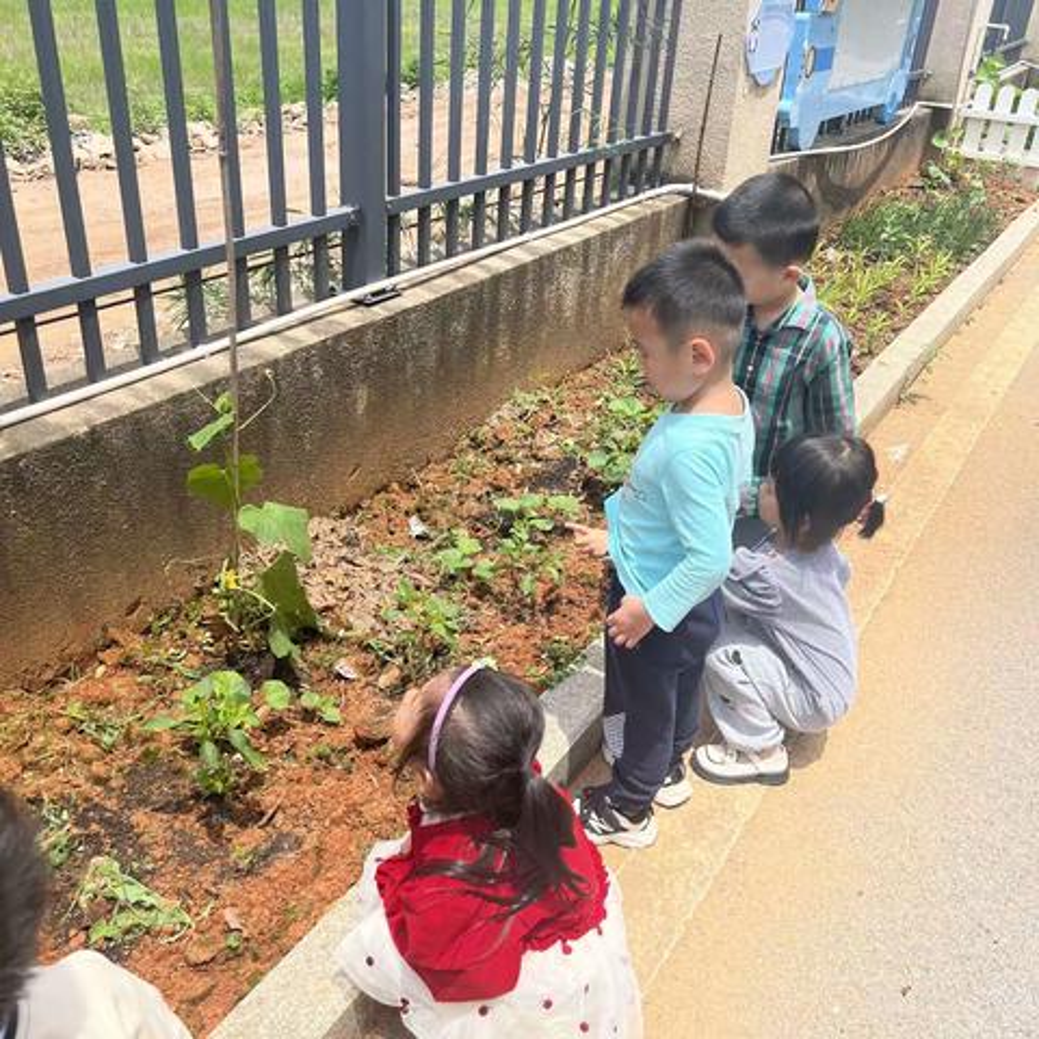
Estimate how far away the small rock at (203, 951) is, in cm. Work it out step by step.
Edges: (184, 950), (221, 949)
True size ≈ 7.7 cm
Apparent size = √((221 - 184)² + (950 - 949)²) = 37 px
Focal length ≈ 1030 px
Depth = focal length · true size / apparent size = 1030 · 7.7 / 37 = 214.4 cm
